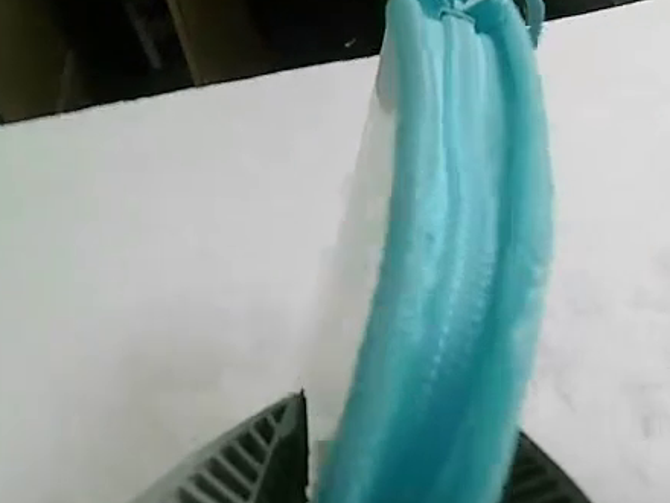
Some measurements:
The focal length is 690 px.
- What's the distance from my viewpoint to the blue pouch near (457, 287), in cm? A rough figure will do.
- 9 cm.
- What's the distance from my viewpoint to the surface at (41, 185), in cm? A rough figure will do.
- 36 cm.
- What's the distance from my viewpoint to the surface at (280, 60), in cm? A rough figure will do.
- 145 cm.
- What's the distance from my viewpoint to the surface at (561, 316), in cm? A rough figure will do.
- 29 cm.
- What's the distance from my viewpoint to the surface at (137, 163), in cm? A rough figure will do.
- 36 cm.
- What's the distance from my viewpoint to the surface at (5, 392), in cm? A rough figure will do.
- 29 cm.
